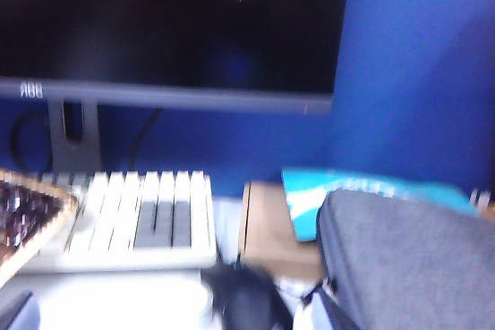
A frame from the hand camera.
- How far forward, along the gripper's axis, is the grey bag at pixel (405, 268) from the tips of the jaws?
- 0.142 m
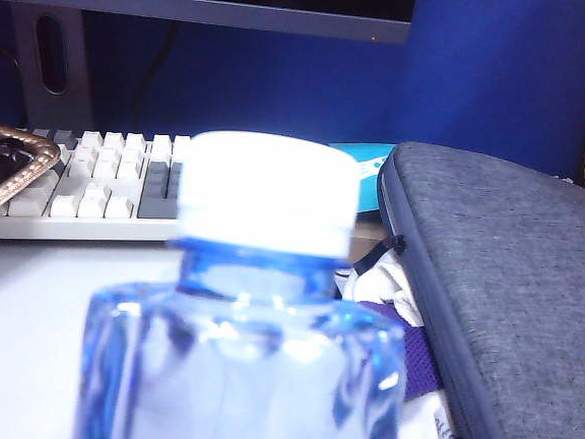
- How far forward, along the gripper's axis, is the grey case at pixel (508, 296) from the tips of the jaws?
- 0.109 m
